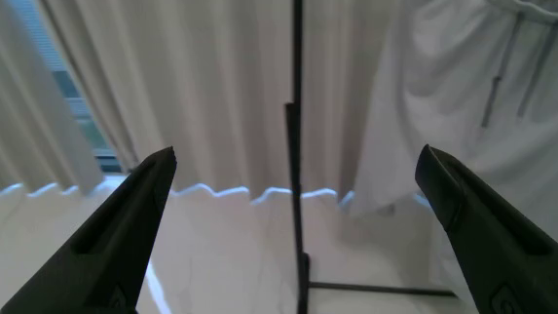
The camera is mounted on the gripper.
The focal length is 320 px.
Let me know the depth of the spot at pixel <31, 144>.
~59.7 inches
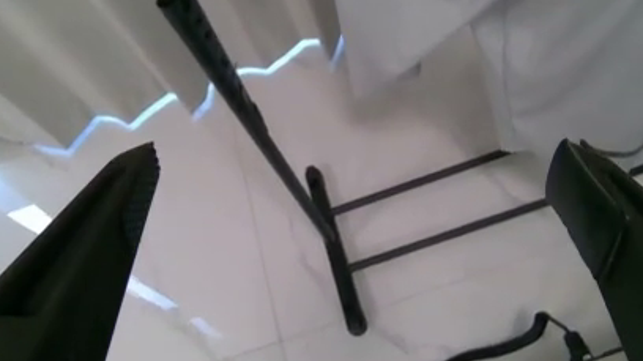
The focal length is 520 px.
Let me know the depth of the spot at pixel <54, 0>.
~44.7 inches
